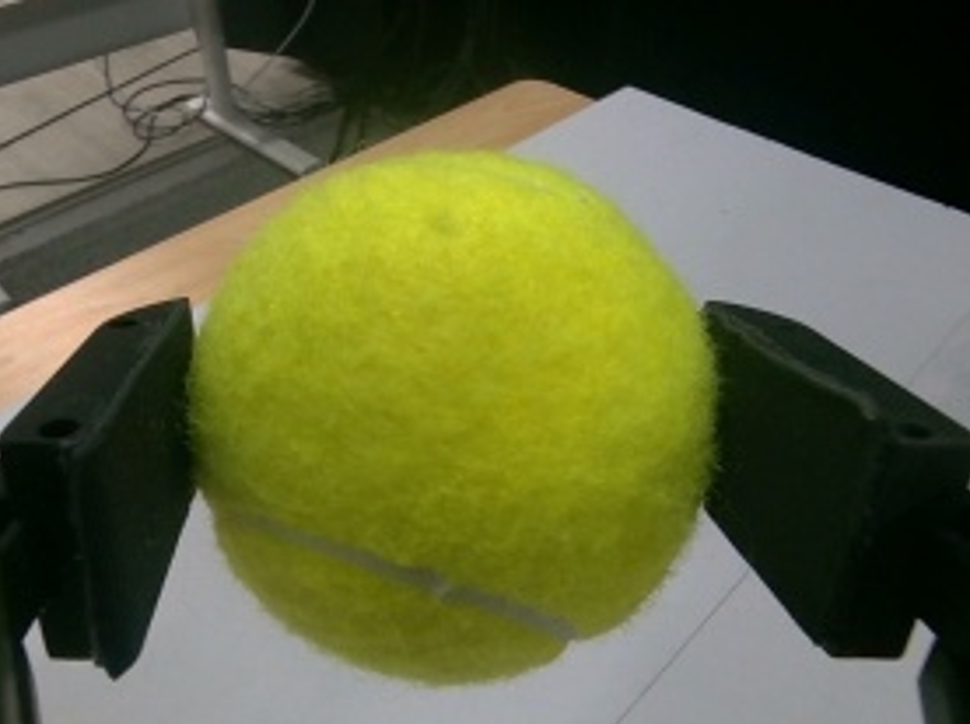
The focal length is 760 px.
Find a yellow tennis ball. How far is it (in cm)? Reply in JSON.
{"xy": [453, 410], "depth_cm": 8.5}
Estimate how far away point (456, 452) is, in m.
0.086
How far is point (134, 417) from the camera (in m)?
0.086
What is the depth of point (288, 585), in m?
0.097
